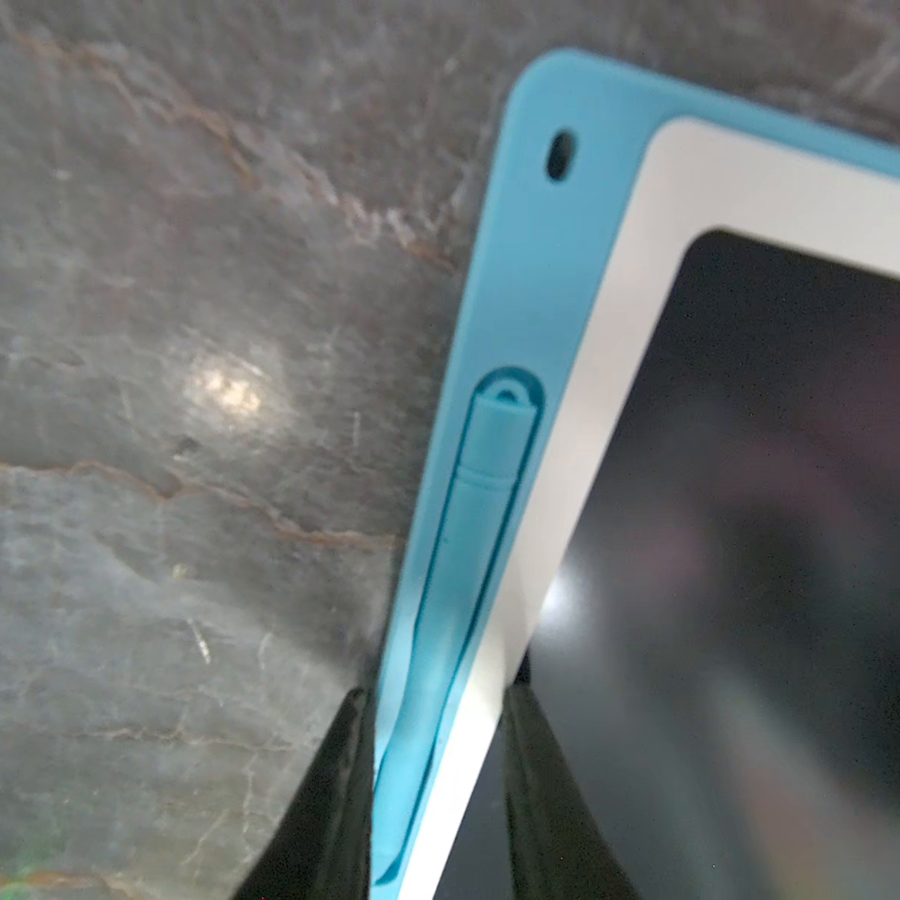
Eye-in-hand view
To line the hand up with the stylus @ (484, 482), how far left or right, and how far up or down?
right 0.7 cm / up 4.8 cm
How far off is the stylus @ (484, 482) from whoever took this picture?
7.6 cm
